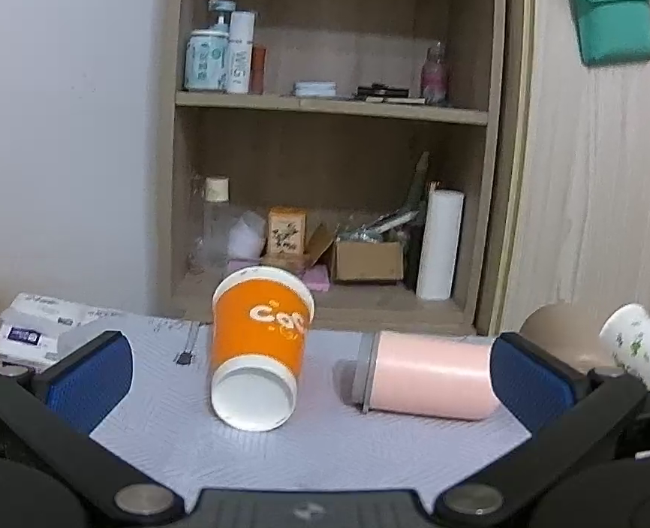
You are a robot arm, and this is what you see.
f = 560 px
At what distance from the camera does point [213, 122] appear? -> 39.2 in
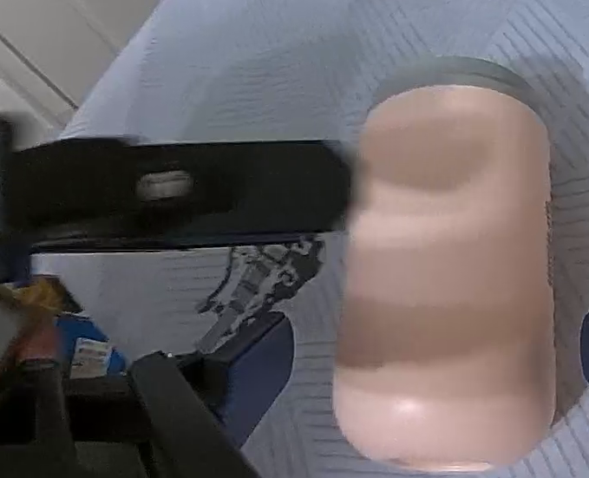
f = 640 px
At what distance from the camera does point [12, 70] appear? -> 46.1 in
